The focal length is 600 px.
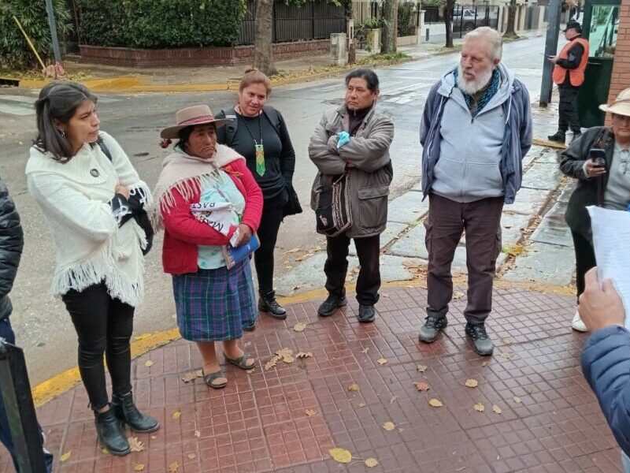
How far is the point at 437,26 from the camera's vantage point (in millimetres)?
46011

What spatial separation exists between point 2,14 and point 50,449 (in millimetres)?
18285

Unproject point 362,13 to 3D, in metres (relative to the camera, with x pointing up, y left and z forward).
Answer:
(11.17, -2.39, 29.73)

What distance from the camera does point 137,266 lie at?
310cm

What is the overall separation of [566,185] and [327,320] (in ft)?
15.8

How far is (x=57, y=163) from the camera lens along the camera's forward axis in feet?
9.09

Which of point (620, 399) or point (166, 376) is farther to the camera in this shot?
point (166, 376)

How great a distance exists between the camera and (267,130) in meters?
4.19

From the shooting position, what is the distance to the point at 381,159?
13.4ft

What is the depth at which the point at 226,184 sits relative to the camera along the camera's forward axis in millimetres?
3518

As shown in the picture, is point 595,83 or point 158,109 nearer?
point 595,83

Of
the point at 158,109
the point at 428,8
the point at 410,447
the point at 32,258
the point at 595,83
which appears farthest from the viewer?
the point at 428,8

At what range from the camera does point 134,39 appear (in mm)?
20066

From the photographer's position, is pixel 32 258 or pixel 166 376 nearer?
pixel 166 376

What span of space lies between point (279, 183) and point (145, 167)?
5.00 metres

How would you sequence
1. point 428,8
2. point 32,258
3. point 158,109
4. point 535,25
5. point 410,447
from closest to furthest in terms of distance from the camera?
point 410,447, point 32,258, point 158,109, point 428,8, point 535,25

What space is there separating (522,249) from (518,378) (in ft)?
7.63

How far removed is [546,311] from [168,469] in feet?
9.85

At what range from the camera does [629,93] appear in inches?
139

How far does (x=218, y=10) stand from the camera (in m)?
20.1

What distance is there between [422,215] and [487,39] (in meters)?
3.36

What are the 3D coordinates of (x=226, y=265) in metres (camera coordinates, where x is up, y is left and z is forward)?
(-0.17, 0.51, 3.49)

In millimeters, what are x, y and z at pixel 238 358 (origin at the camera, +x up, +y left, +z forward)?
(-791, 497, 3900)
